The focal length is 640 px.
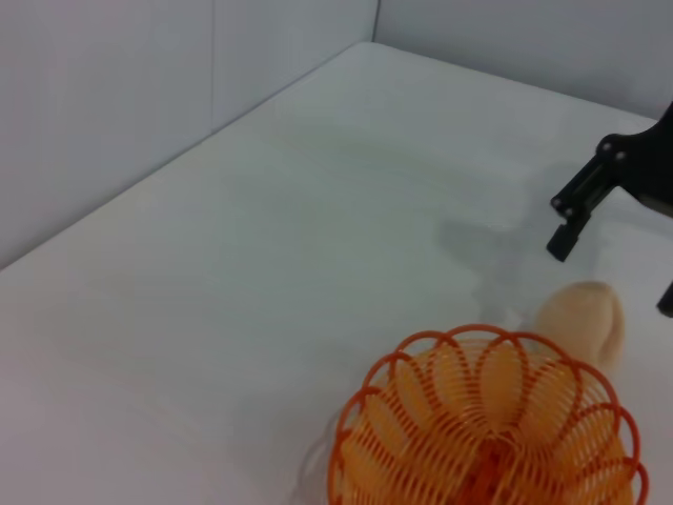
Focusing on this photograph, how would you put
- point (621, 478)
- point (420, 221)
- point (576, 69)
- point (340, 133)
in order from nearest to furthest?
1. point (621, 478)
2. point (420, 221)
3. point (340, 133)
4. point (576, 69)

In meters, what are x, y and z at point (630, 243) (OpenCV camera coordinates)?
(0.253, -0.010, 0.543)

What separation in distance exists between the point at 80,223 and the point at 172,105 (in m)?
0.128

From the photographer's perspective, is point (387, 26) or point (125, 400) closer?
point (125, 400)

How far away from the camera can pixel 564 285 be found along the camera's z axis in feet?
1.588

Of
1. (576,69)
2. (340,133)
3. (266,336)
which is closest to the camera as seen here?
(266,336)

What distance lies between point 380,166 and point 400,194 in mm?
48

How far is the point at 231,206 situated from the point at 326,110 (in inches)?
8.46

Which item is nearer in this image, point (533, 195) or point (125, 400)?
point (125, 400)

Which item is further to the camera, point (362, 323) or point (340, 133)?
point (340, 133)

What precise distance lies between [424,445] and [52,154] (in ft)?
0.979

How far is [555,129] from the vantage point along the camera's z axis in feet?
2.338

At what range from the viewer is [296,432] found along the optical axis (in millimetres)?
345

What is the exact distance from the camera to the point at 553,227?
0.547 metres

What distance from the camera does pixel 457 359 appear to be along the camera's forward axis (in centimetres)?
35.2

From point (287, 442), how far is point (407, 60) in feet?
2.015

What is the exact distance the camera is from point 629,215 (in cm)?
58.1

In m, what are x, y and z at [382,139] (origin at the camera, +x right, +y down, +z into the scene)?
(0.052, -0.116, 0.638)

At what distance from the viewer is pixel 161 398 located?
351 mm

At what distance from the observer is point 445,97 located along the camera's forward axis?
0.748 metres

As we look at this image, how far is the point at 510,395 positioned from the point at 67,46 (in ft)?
1.106

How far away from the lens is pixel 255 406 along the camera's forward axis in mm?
355

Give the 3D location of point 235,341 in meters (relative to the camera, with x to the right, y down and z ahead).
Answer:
(-0.058, 0.053, 0.392)
